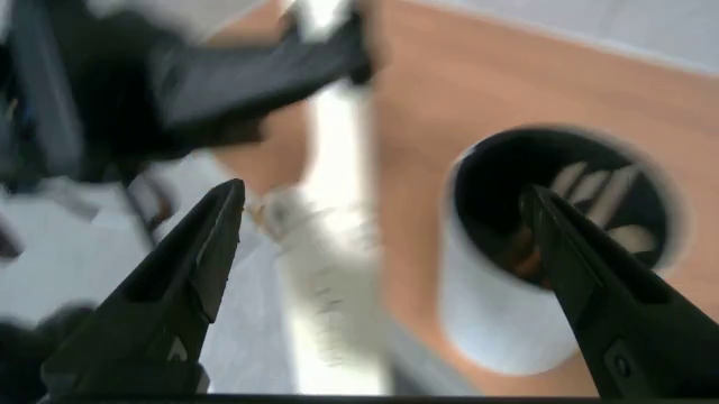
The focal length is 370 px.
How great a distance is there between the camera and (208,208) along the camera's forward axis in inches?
4.25

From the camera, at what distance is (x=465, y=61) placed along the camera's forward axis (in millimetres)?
685

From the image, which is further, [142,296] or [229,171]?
[229,171]

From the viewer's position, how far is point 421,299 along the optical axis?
1.384 feet

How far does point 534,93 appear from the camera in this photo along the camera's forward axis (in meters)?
0.592

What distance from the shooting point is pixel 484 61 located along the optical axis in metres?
0.673

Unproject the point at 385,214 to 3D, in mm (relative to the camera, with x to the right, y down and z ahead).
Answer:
(39, 19, 506)

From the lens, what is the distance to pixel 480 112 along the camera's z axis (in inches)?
23.26

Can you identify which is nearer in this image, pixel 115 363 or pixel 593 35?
pixel 115 363

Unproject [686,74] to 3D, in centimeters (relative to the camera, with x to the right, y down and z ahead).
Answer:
(49.3, -19.0, 54.3)

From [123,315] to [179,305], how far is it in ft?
0.036

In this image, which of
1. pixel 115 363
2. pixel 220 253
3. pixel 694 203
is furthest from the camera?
pixel 694 203

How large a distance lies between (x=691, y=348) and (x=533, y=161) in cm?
24.4

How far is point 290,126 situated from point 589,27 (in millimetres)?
533

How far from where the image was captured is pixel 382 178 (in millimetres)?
547

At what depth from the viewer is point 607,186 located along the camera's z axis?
0.259 meters

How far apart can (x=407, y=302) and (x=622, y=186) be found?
24.8cm

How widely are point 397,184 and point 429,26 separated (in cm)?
45.3

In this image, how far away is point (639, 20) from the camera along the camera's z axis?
54.2 cm

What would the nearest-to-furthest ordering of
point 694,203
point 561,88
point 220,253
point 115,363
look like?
point 115,363 → point 220,253 → point 694,203 → point 561,88

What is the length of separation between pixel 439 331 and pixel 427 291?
0.048 meters

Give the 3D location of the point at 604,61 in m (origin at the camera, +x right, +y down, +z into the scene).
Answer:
(0.414, -0.235, 0.607)

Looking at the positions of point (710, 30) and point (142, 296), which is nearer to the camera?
point (142, 296)
